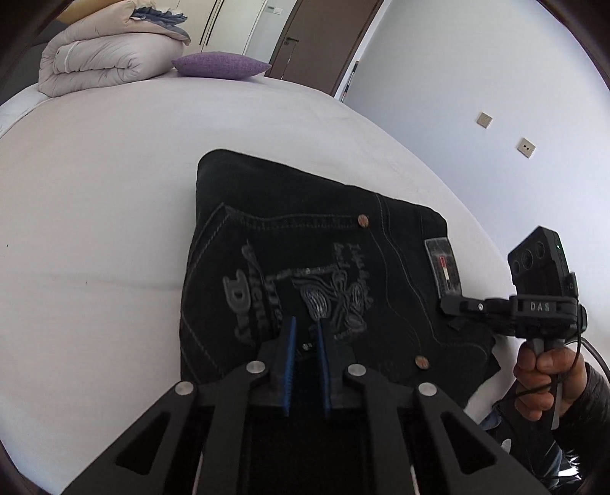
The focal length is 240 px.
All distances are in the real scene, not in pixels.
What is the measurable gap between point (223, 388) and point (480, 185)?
1755 mm

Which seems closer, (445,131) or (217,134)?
(217,134)

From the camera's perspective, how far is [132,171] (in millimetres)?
210

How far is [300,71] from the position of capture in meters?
2.19

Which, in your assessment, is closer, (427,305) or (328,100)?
(427,305)

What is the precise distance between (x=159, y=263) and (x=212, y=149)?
22.0 cm

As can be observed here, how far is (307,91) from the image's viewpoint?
0.99 meters

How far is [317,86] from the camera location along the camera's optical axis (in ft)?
7.83

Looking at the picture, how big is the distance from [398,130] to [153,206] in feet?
7.33

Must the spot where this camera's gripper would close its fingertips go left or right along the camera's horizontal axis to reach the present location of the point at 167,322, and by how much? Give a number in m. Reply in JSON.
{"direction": "left", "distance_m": 0.093}

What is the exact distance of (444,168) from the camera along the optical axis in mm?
1433

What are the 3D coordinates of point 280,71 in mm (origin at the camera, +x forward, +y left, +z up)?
(2141, 315, 2407)

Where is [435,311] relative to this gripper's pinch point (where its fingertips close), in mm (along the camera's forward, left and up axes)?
(45, -110, -3)

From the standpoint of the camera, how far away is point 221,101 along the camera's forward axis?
472mm

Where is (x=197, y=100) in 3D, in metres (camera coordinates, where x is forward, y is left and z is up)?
(0.441, 0.278, 0.426)

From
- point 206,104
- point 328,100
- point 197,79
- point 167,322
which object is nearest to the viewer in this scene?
point 167,322

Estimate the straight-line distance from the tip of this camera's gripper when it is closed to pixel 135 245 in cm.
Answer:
15.5

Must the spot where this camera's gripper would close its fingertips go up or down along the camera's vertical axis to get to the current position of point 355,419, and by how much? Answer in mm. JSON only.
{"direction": "down", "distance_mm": 19}

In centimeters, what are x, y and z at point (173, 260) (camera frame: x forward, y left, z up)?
(16.7, 10.7, 0.5)

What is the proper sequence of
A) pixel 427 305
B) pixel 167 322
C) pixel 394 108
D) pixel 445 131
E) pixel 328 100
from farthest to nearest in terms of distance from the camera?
1. pixel 394 108
2. pixel 445 131
3. pixel 328 100
4. pixel 427 305
5. pixel 167 322

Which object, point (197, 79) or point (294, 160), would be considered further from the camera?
point (197, 79)

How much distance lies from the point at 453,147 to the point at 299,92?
1.21 metres

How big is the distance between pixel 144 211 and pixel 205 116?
0.32 metres

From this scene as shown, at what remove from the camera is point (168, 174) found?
228 millimetres

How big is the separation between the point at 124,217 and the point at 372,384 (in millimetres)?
235

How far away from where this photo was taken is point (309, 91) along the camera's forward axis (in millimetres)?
1024

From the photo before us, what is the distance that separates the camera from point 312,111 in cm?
65.0
